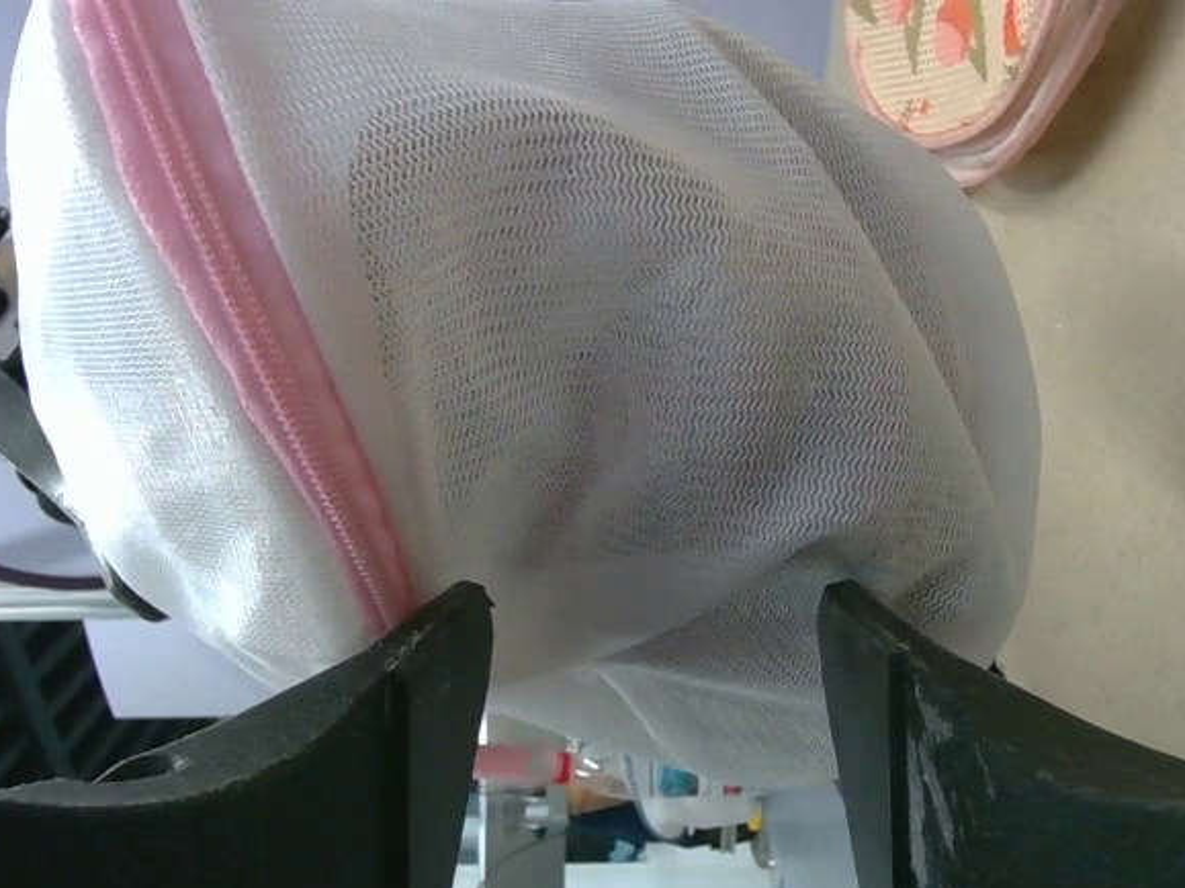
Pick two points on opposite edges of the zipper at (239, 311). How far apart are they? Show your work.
Actual size ~ 1.2 cm
Edges: (202, 327), (292, 289)
Size in the image = sqrt((292 - 202)**2 + (327 - 289)**2) = 98 px
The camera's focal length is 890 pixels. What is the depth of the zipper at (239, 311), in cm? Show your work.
Depth = focal length * actual size / size in the image = 890 * 1.2 / 98 = 10.9 cm
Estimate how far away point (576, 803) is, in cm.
142.1
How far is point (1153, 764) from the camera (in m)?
0.073
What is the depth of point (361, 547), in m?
0.124
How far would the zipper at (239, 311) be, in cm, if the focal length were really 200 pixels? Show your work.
Depth = focal length * actual size / size in the image = 200 * 1.2 / 98 = 2.4 cm
